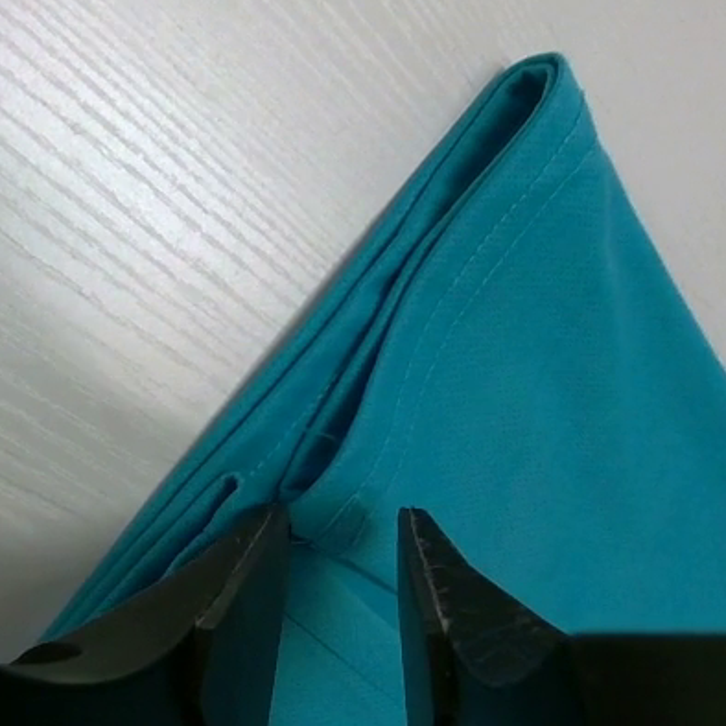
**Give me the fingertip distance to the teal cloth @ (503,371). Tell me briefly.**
The teal cloth @ (503,371) is located 0.061 m from the end effector's fingertips.

